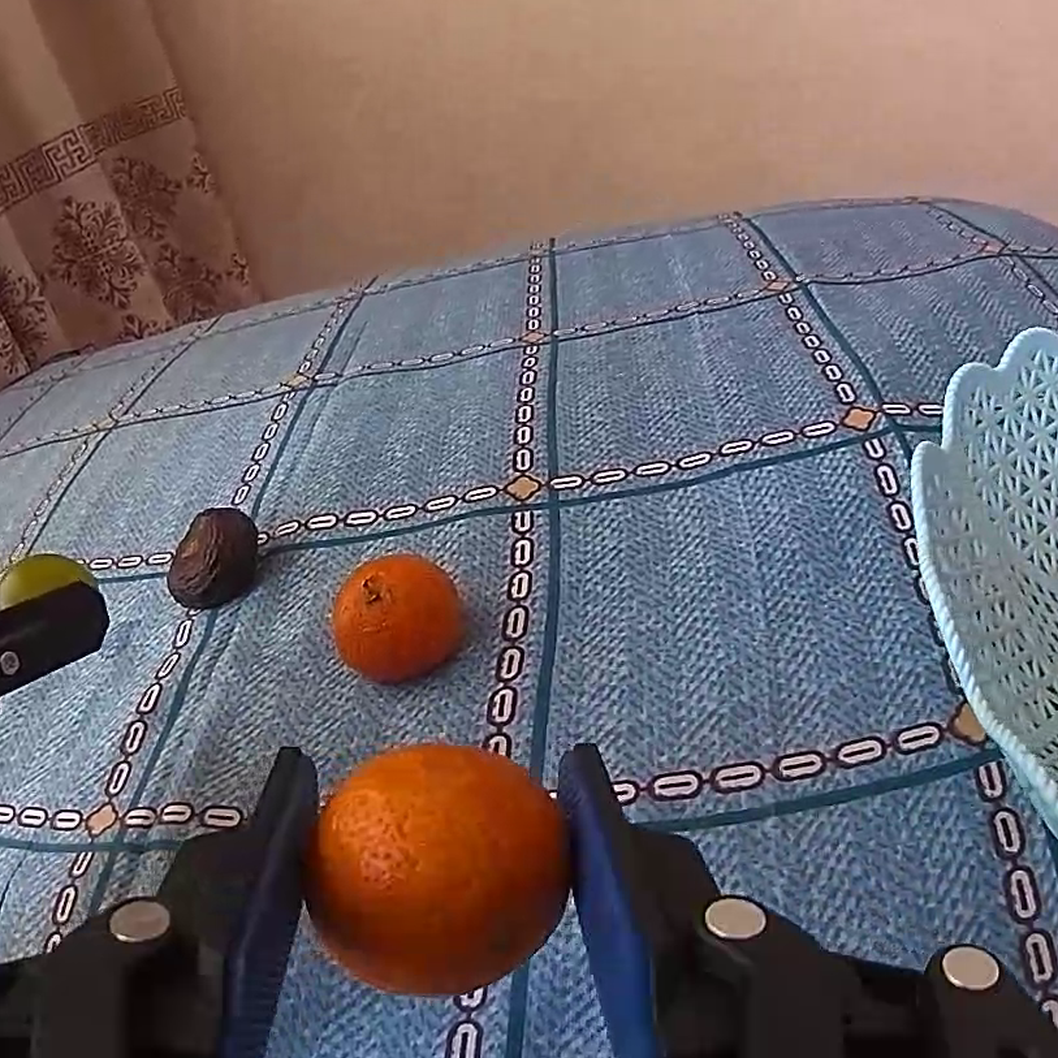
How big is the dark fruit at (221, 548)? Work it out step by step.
Actual span: about 4.1 cm
Edge pixels: (192, 609), (241, 510)
Span in pixels = sqrt((241 - 192)^2 + (609 - 510)^2) = 110 px
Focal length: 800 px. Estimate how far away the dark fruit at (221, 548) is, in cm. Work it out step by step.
Depth = focal length * actual span / span in pixels = 800 * 4.1 / 110 = 29.8 cm
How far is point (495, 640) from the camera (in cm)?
24.4
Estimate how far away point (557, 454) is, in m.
0.302
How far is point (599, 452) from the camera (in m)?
0.297
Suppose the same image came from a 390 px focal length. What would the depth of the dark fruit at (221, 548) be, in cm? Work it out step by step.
Depth = focal length * actual span / span in pixels = 390 * 4.1 / 110 = 14.5 cm
